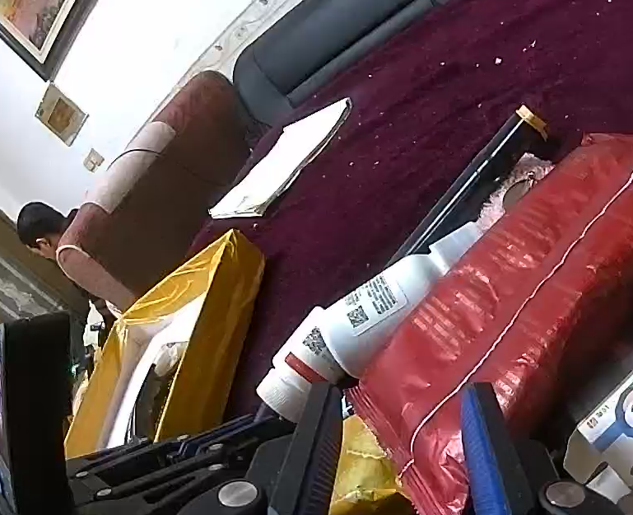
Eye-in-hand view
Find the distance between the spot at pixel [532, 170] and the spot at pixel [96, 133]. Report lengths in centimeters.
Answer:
about 255.9 centimeters
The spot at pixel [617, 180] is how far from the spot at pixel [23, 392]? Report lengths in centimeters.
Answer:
about 21.9 centimeters
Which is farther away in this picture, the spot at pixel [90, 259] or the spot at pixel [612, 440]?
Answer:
the spot at pixel [90, 259]
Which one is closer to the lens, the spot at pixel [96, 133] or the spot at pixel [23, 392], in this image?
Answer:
the spot at pixel [23, 392]
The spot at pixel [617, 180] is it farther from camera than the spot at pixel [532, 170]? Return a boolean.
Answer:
false
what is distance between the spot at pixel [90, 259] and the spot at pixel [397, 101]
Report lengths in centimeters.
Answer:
about 116.2 centimeters
